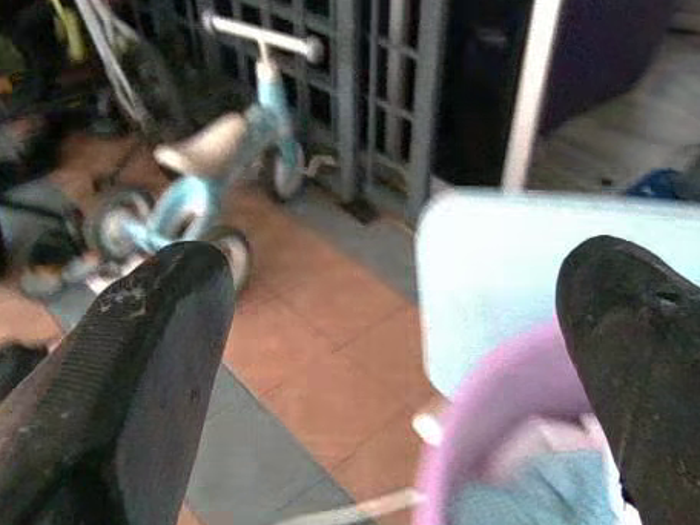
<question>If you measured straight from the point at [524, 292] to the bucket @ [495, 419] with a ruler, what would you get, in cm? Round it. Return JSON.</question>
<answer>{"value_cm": 12}</answer>
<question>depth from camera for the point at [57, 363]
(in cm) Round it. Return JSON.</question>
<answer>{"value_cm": 7}</answer>
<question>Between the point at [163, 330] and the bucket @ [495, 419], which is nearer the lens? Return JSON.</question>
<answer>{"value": "point at [163, 330]"}</answer>
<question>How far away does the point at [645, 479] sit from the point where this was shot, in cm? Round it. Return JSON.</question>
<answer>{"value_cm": 8}</answer>
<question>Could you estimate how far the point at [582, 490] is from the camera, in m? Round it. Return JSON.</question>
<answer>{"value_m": 0.40}</answer>
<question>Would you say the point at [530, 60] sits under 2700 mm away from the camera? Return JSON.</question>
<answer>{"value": true}</answer>
